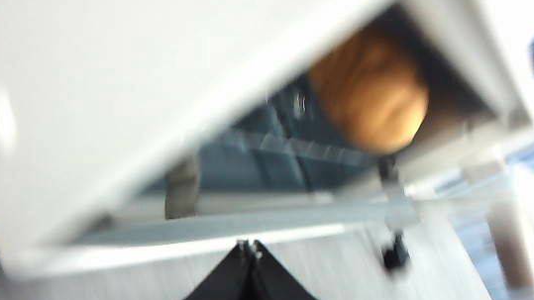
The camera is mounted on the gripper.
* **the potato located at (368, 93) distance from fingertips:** 8.0 inches
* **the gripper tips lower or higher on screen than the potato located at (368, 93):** lower
